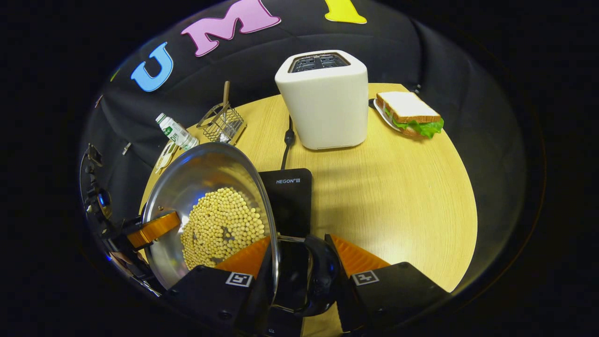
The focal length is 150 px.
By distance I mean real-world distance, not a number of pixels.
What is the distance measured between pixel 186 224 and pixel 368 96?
0.40 metres

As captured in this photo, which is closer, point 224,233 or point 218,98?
point 224,233

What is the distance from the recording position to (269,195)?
205 mm

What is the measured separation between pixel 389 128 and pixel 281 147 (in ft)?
0.77

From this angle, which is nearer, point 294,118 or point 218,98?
point 294,118

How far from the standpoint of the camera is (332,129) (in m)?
0.22

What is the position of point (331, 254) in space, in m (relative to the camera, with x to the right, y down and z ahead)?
(0.024, 0.072, 0.098)

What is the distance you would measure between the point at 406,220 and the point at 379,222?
4.4 cm

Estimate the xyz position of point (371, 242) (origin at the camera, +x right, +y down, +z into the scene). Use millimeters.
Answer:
(98, 108, 168)

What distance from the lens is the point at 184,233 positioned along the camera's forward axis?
201mm

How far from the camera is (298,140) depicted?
0.30 metres

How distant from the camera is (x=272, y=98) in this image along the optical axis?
1.507ft

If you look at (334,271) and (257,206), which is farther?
(257,206)

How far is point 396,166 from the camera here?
214 millimetres

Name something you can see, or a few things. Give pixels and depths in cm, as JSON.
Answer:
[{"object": "induction cooktop", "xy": [287, 196], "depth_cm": 19.7}, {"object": "handle", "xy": [320, 276], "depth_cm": 7.8}, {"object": "table", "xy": [398, 196], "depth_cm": 18.9}, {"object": "toaster", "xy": [323, 100], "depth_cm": 17.1}]

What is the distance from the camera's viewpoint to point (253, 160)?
1.044ft

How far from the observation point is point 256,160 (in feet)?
1.03

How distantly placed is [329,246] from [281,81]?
0.21m
